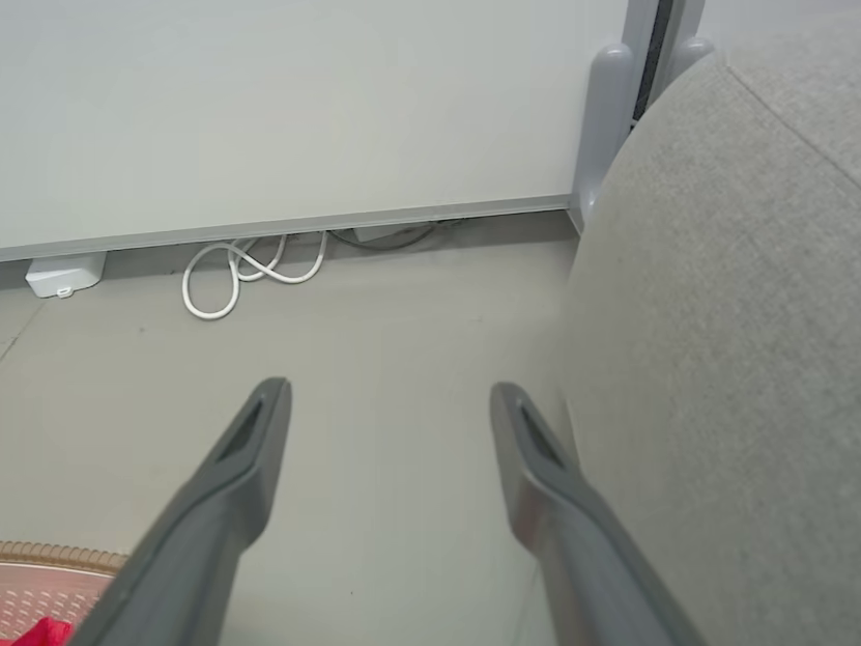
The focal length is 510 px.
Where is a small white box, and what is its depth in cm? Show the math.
Pixel: (63, 275)
Opposite edges: (26, 280), (101, 273)
Size in pixels = sqrt((101 - 26)^2 + (280 - 273)^2) = 75 px
Real size: about 10.0 cm
Distance = focal length * real size / size in pixels = 510 * 10.0 / 75 = 68.0 cm
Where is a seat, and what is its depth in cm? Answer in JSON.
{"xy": [802, 414], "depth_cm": 14.0}
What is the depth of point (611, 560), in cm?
6.5
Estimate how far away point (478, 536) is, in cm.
43.1
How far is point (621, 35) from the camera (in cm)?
48.3
